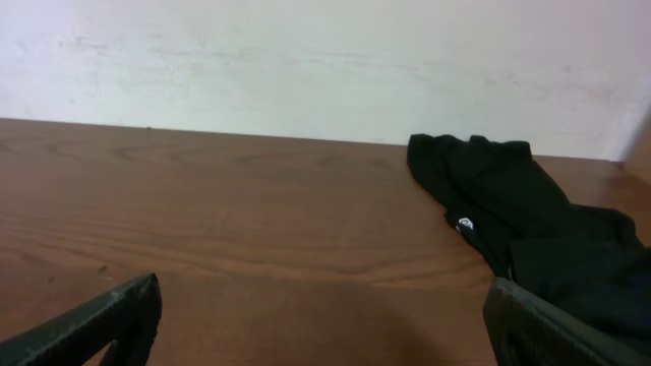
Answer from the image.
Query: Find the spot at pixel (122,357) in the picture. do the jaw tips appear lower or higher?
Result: Higher
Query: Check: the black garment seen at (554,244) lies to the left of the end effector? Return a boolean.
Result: False
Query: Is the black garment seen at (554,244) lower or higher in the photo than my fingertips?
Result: Higher
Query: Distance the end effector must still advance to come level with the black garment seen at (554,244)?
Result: Approx. 21.7 centimeters
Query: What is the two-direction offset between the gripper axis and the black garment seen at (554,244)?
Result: Right: 24.4 centimeters and down: 13.3 centimeters
